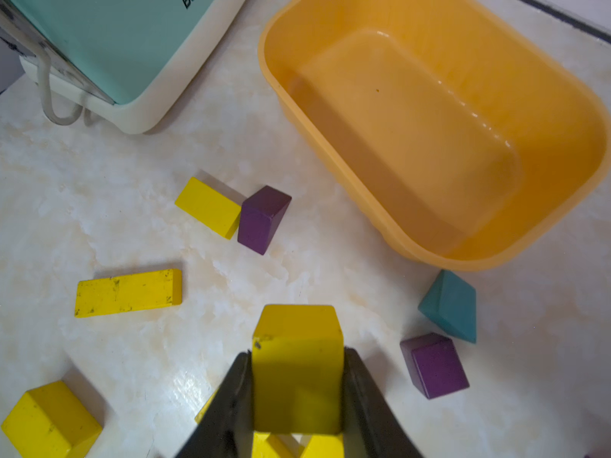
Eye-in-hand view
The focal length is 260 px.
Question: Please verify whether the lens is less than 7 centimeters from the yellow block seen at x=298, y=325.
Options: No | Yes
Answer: No

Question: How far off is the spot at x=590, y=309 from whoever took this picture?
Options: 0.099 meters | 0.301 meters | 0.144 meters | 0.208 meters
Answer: 0.208 meters

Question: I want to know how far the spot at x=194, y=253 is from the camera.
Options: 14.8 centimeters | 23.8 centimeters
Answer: 23.8 centimeters

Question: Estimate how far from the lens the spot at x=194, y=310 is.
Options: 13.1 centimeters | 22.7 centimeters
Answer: 22.7 centimeters

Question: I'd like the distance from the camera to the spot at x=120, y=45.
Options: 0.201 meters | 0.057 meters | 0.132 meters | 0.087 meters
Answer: 0.201 meters

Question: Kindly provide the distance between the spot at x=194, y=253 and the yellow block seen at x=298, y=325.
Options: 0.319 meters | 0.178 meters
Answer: 0.178 meters

